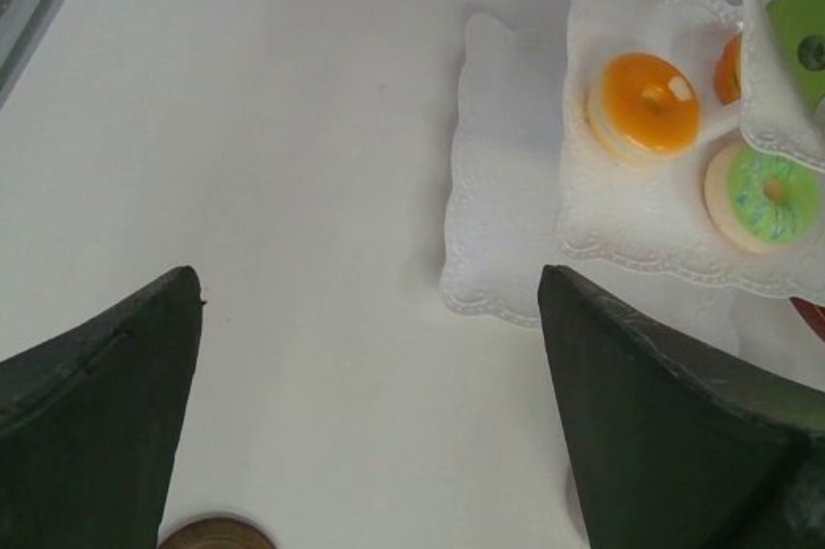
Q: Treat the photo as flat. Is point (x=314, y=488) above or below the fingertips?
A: In the photo, point (x=314, y=488) is below the fingertips.
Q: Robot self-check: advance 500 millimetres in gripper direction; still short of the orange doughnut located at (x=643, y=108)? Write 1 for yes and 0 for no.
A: 0
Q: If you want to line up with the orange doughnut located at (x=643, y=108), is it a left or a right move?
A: The answer is right.
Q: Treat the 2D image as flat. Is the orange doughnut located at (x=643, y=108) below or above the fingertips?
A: In the 2D image, the orange doughnut located at (x=643, y=108) is above the fingertips.
